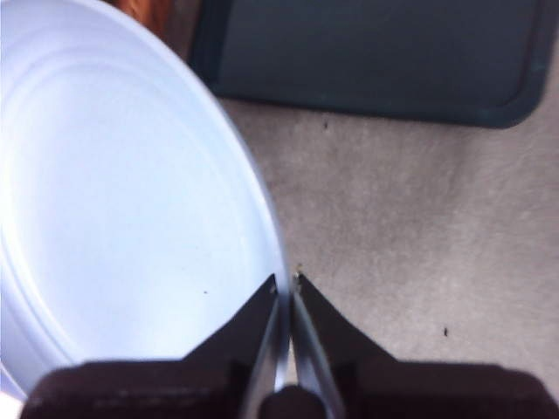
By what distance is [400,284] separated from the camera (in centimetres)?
26.7

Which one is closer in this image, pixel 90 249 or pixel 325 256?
pixel 90 249

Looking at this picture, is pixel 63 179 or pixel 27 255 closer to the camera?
pixel 63 179

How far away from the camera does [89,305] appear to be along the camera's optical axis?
192 millimetres

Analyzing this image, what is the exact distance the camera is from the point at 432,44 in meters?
0.273

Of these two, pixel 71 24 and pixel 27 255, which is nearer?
pixel 71 24

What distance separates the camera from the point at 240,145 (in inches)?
4.20

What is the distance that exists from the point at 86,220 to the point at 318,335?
13.5 centimetres

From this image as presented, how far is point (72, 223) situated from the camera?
0.601 feet

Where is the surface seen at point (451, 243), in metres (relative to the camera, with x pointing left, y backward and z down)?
(-0.108, -0.259, 0.023)

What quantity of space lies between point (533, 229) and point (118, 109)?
24.1 cm

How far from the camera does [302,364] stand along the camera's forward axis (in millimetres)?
106

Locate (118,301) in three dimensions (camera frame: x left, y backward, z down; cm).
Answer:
(7.9, -18.5, 4.4)

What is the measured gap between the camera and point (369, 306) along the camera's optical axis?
10.71 inches

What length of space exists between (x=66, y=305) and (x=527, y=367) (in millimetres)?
262

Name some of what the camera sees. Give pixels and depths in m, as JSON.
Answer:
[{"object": "blue plate", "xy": [114, 201], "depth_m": 0.170}]

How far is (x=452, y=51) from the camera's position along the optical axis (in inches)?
10.54

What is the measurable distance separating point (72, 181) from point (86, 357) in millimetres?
90
